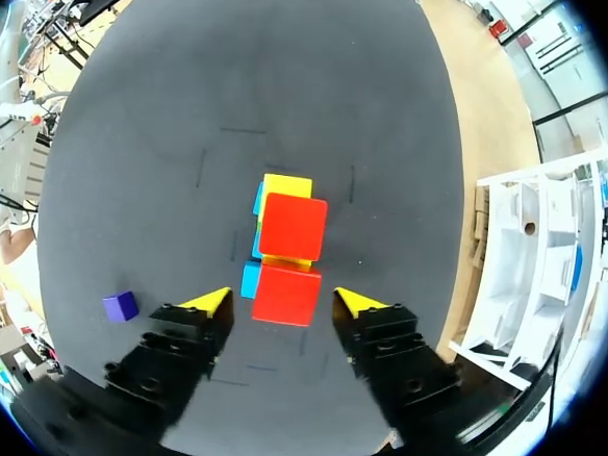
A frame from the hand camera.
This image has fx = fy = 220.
Prompt: How far away from the viewer does the red cube at column 286, row 287 sit? (Unit: centimetres)
Response: 9.9 cm

Prompt: how far behind the surface at column 272, row 318, depth-wise, is the surface at column 422, row 185? (Unit: centimetres)
Response: 14.5 cm

Prompt: Estimate how far the surface at column 455, row 276 lies from the surface at column 348, row 222 in the physical scene. (Unit: centimetres)
Response: 19.0 cm

Prompt: Give me the depth of the surface at column 455, row 276. (Unit: centimetres)
Response: 25.7 cm

Prompt: Work out how far the surface at column 409, row 156 is from the camera's viewpoint. (Unit: centimetres)
Response: 24.2 cm

Prompt: Estimate how far the surface at column 422, row 185 lies from the red cube at column 286, row 287 in the physical scene. (Unit: centimetres)
Response: 22.8 cm

Prompt: Find the depth of the surface at column 440, row 308. (Unit: centimetres)
Response: 25.4 cm

